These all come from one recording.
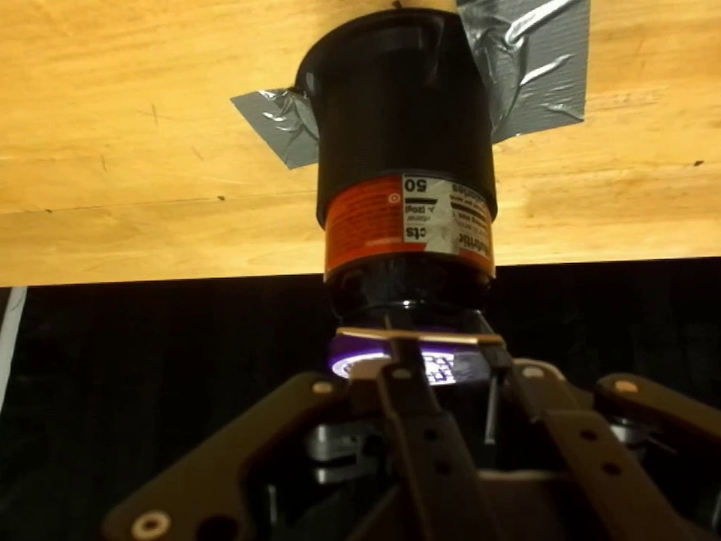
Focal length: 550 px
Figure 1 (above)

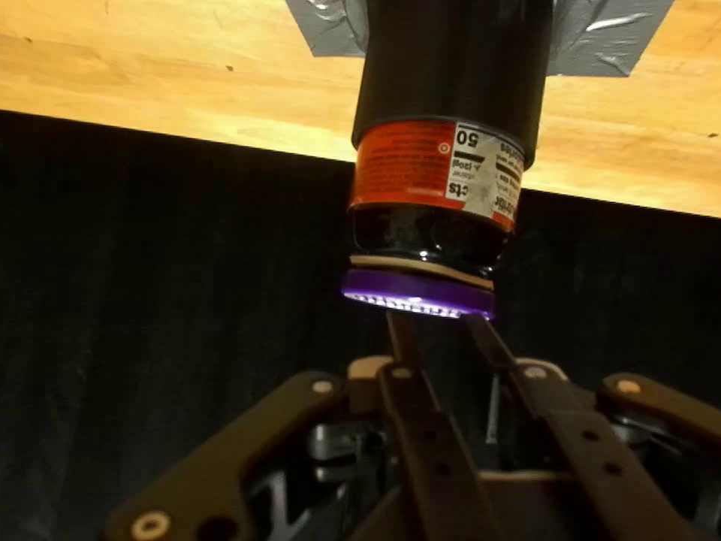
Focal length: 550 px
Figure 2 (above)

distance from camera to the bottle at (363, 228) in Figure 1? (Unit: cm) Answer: The bottle at (363, 228) in Figure 1 sits about 21.3 centimetres away.
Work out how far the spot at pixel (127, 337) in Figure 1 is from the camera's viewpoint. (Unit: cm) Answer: The depth is 76.0 centimetres.
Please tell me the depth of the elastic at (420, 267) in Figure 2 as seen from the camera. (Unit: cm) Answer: Looks like 21.3 centimetres.
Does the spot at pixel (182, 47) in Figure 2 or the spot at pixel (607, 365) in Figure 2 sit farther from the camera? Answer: It would be the spot at pixel (607, 365) in Figure 2.
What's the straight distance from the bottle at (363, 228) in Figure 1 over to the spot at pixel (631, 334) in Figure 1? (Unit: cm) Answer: Somewhere around 53.2 centimetres.
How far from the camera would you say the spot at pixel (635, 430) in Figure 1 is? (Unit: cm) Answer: The camera is 11.6 centimetres from the spot at pixel (635, 430) in Figure 1.
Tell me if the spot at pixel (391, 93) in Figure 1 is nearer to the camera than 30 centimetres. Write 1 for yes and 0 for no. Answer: 1
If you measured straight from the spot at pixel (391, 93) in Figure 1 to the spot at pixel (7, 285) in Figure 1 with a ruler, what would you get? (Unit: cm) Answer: My estimate is 50.4 centimetres.
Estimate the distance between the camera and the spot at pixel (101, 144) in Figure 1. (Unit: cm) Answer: It's roughly 31.6 centimetres from the lens.
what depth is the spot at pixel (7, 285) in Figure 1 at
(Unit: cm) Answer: It's about 55.1 centimetres away.
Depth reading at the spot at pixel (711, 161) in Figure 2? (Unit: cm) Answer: Around 38.2 centimetres.
